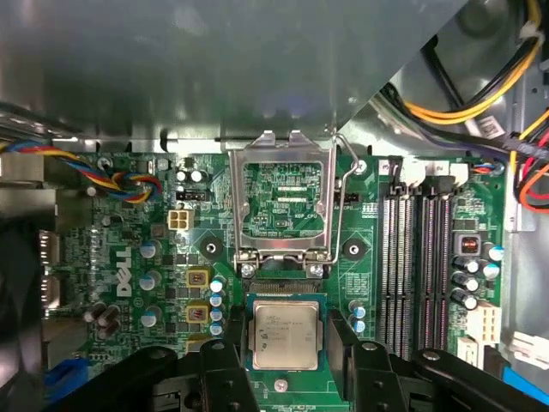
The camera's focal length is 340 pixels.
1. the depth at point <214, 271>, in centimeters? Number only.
17.9
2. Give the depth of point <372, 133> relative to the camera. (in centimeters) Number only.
18.5
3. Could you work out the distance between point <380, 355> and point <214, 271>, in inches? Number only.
3.9
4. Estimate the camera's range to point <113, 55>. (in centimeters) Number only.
7.5
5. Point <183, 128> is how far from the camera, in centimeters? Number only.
15.5
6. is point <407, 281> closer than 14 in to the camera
Yes.
